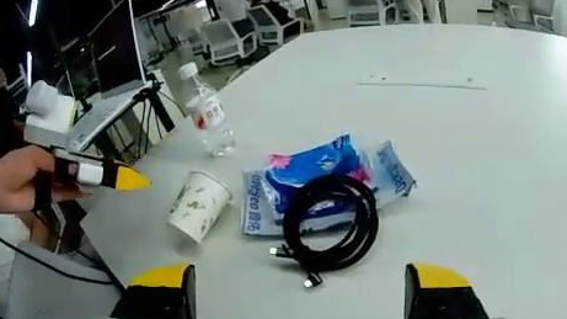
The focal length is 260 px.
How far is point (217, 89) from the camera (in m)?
3.313
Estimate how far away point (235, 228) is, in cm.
31.5
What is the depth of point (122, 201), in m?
0.441
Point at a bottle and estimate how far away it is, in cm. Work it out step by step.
Location: (204, 109)
Endpoints: (191, 116), (220, 102)
Size in the image = sqrt((220 - 191)^2 + (116 - 102)^2) = 32 px
Actual size: about 5.5 cm
Distance = focal length * actual size / size in the image = 260 * 5.5 / 32 = 44.7 cm
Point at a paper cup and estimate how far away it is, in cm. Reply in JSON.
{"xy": [199, 202], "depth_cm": 29.9}
